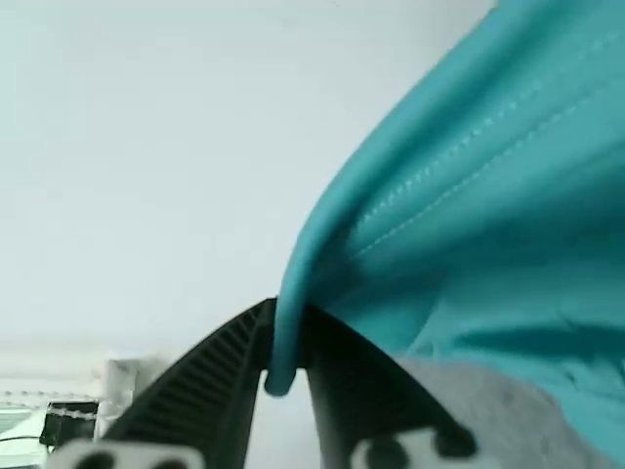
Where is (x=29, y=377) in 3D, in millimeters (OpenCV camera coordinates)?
(-258, 139, 420)

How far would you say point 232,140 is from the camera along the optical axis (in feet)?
1.27

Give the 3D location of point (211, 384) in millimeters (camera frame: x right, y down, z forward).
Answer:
(-20, 33, 96)

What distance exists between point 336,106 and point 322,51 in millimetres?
47

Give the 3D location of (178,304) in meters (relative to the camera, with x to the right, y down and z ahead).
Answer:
(-0.122, 0.072, 0.430)

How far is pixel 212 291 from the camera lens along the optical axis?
0.43 meters

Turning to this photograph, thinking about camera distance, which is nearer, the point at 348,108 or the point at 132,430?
the point at 132,430

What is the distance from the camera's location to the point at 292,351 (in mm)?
125

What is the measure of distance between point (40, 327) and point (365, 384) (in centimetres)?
40.9

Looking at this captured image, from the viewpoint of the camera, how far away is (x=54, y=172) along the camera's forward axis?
1.262ft

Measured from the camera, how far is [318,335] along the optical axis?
122 millimetres

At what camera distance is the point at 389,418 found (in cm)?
8.7

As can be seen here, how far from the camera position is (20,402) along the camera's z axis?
16.61 inches

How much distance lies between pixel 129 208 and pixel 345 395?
34.6 cm

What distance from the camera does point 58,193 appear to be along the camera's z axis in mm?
389

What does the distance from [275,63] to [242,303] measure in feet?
0.75

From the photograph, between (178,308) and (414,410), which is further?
(178,308)

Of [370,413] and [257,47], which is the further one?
[257,47]

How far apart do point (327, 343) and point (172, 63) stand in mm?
320

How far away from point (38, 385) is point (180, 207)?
219 millimetres

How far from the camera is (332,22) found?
14.22 inches
